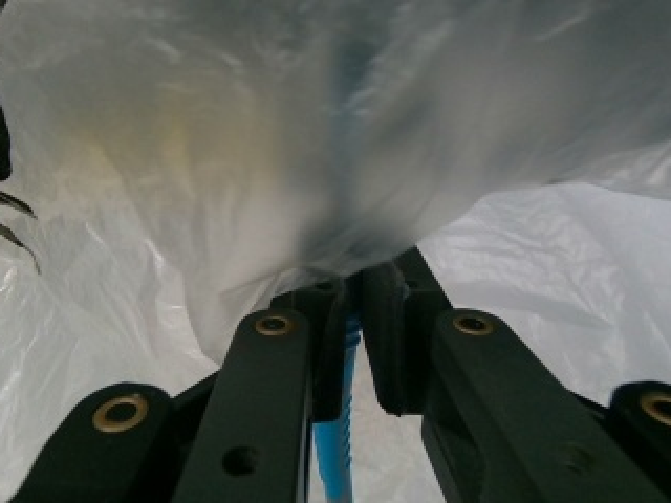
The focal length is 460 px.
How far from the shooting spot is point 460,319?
7.4 centimetres

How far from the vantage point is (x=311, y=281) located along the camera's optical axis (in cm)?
9.8

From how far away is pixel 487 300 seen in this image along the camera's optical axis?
0.241 metres

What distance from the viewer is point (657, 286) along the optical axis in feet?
0.789

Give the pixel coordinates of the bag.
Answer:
(237,158)

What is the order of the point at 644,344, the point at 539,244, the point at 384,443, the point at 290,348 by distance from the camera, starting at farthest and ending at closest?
the point at 539,244 > the point at 644,344 > the point at 384,443 > the point at 290,348

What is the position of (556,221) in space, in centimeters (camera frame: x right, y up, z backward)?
(12.9, 1.8, -27.2)

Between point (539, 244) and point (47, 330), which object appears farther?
point (539, 244)

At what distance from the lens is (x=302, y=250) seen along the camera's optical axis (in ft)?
0.327

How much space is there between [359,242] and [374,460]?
5.26 inches

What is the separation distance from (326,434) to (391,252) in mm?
42

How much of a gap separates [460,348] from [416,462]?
14.8 cm

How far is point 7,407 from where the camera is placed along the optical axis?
21.5 cm

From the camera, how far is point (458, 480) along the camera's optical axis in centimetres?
6.7

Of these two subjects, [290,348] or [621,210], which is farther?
[621,210]

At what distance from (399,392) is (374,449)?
0.132m

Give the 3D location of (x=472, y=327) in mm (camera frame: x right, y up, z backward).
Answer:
(22, -12, -74)

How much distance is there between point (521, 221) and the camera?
27.4 centimetres
